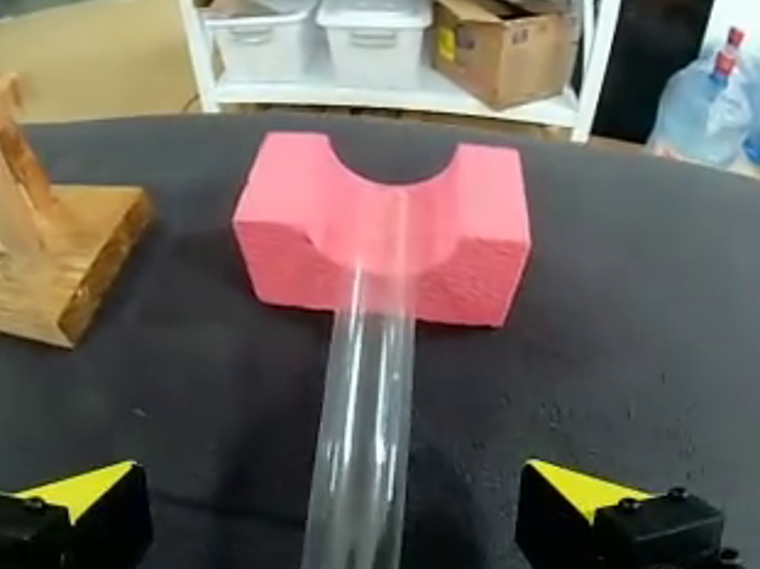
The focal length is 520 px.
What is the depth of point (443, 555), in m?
0.11
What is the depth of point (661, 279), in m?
0.17
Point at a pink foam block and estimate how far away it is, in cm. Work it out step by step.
Position in the image: (311, 218)
Opposite edges: (235, 215), (527, 239)
Span in pixels = √((527 - 235)² + (239 - 215)²) = 293 px
Physical span ≈ 8.0 cm
Depth = focal length · physical span / span in pixels = 520 · 8.0 / 293 = 14.2 cm
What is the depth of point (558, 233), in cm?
18.5
